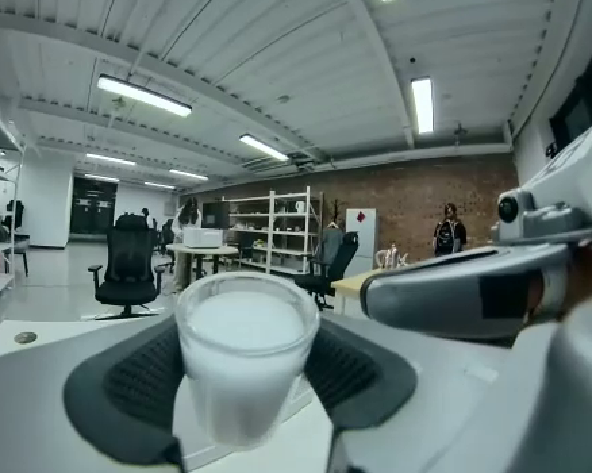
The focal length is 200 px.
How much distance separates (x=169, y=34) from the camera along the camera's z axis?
86.0 centimetres

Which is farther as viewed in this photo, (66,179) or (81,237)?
(81,237)

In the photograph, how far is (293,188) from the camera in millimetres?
3791

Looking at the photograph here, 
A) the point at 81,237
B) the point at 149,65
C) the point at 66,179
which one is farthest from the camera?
the point at 81,237

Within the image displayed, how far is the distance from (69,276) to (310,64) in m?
3.517

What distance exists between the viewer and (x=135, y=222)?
3.902ft

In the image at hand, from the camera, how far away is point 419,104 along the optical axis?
148.5cm

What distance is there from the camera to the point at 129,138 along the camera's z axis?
7.740 feet

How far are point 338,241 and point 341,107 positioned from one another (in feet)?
5.690

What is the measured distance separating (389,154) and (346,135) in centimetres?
67.2

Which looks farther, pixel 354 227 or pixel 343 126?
pixel 354 227

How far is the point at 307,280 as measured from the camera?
1983mm

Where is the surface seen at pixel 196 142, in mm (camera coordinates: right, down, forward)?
(-1570, -1541, 2817)

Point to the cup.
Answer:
[245,353]

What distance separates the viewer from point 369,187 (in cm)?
313.0

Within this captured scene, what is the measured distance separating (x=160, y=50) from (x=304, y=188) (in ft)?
9.825

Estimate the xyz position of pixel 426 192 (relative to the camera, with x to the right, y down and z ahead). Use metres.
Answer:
(1.853, -0.572, 2.722)

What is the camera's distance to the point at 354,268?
9.112ft
